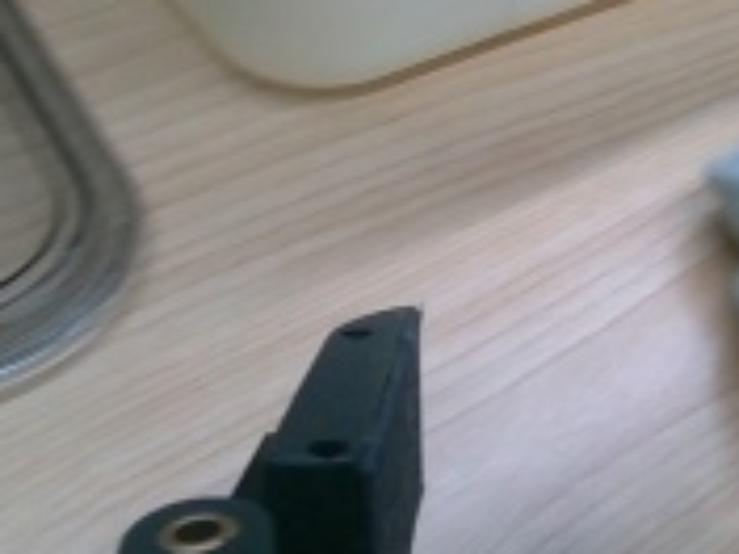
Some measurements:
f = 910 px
camera depth of the spot at [615, 442]: 13.3cm.
camera depth of the spot at [384, 18]: 17.7cm.
camera depth of the spot at [442, 86]: 19.2cm.
camera depth of the spot at [224, 10]: 18.0cm.
camera depth of the spot at [409, 6]: 17.8cm.
camera depth of the spot at [199, 451]: 13.5cm.
distance camera to the spot at [98, 44]: 20.3cm.
3D distance between the spot at [384, 18] and the spot at [615, 442]: 9.2cm.
